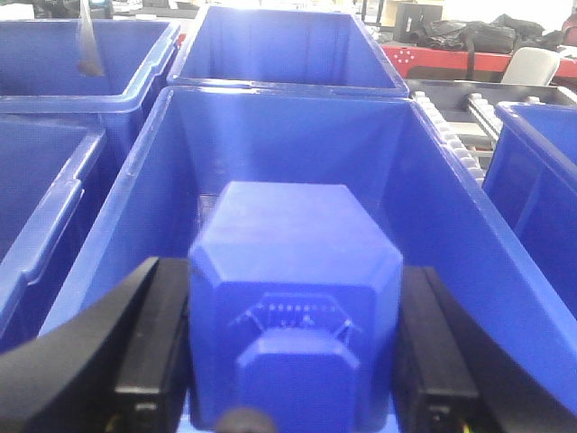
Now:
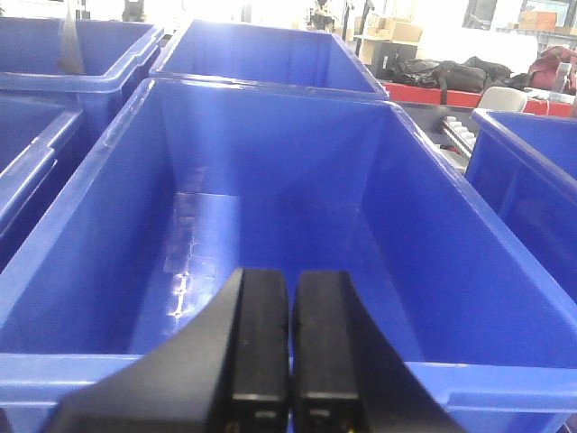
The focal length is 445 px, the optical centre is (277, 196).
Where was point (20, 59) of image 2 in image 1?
[41, 64]
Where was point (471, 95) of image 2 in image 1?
[500, 56]
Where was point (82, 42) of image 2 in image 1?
[100, 43]
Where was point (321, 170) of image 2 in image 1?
[341, 169]
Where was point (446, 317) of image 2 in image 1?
hidden
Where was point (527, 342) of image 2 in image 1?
[541, 371]
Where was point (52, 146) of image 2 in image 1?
[79, 177]
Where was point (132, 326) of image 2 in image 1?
hidden
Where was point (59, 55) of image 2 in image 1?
[79, 58]
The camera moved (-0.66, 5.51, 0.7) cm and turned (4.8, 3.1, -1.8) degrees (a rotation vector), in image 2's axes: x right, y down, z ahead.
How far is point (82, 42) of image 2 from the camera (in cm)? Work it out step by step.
Same point in image 1: (100, 43)
Lens distortion: small
With the camera's turn undone = (100, 43) rotated by (-4.8, -3.1, 1.8) degrees = (81, 75)
Disparity in y = 75 - 42 = 33 px
Pixels from centre = 75 - 196 = -121 px
Depth = (focal length * move down - pixels from centre * move ahead) / disparity = (445 * 5.51 - (-121) * 0.7) / 33 = (2451.95 - (-84.7)) / 33 = 2536.65 / 33 = 76.9 cm
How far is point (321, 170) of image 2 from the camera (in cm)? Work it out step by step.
Same point in image 1: (341, 169)
Lens distortion: small
With the camera's turn undone = (341, 169) rotated by (-4.8, -3.1, 1.8) degrees = (317, 208)
Disparity in y = 208 - 170 = 38 px
Pixels from centre = 208 - 196 = 12 px
Depth = (focal length * move down - pixels from centre * move ahead) / disparity = (445 * 5.51 - 12 * 0.7) / 38 = (2451.95 - 8.4) / 38 = 2443.55 / 38 = 64.3 cm
